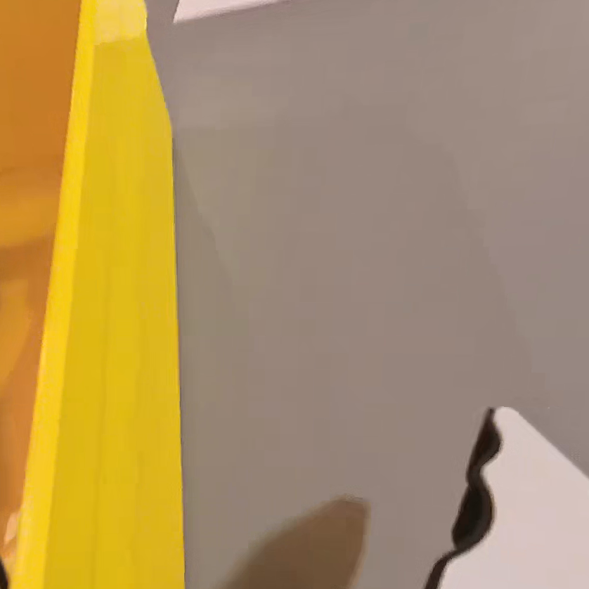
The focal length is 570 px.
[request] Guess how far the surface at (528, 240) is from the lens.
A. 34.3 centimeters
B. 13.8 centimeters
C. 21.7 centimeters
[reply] C
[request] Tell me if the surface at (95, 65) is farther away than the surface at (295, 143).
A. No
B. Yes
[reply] A
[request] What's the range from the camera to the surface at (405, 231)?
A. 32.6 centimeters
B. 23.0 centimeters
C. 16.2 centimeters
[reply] B
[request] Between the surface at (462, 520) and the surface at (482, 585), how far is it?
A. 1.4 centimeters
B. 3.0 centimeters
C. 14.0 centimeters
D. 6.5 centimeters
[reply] B
